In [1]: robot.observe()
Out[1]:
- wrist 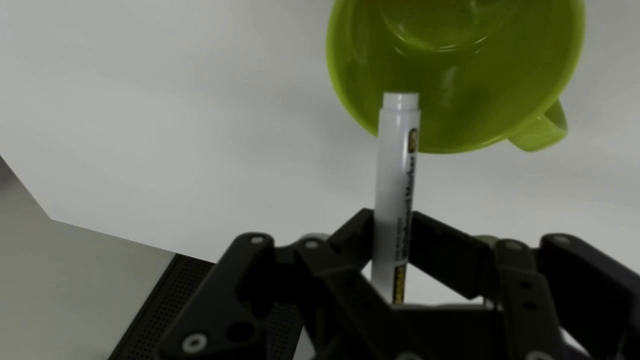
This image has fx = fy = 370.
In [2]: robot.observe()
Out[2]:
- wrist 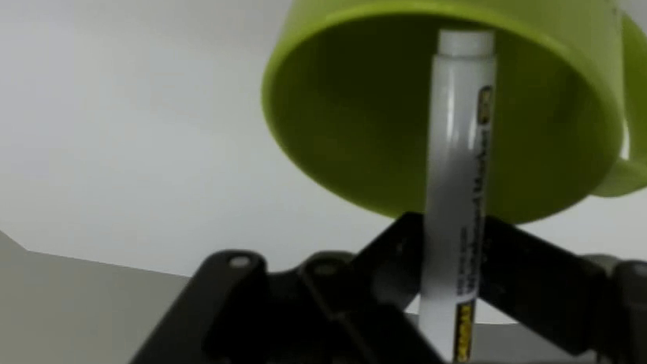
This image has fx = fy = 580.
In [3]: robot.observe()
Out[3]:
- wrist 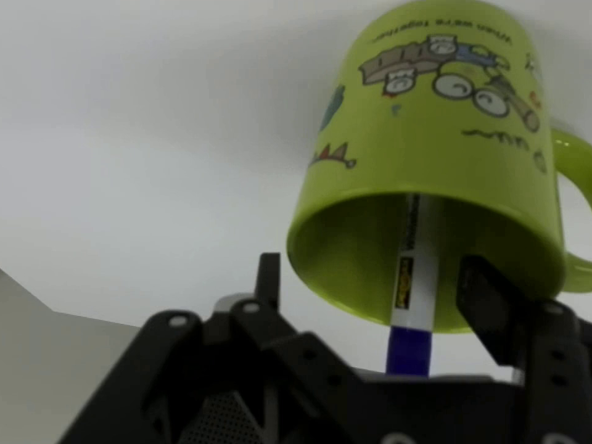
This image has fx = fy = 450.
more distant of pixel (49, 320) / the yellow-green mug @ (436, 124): pixel (49, 320)
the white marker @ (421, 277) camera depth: 162 millimeters
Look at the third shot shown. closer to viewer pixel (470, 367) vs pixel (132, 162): pixel (132, 162)
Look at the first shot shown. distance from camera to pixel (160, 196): 422 millimeters
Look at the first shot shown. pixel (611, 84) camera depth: 213 millimeters
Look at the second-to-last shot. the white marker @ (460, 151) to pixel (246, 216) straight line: 310 millimeters
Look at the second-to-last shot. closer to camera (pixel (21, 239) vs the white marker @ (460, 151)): the white marker @ (460, 151)
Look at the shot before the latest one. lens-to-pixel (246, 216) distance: 429 millimeters
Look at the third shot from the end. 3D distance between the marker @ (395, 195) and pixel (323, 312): 57 millimeters
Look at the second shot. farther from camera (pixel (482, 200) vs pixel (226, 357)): pixel (482, 200)
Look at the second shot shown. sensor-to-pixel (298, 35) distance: 122 millimeters
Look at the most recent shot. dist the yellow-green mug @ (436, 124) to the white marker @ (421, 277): 61 millimeters
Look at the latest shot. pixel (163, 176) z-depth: 302 millimeters
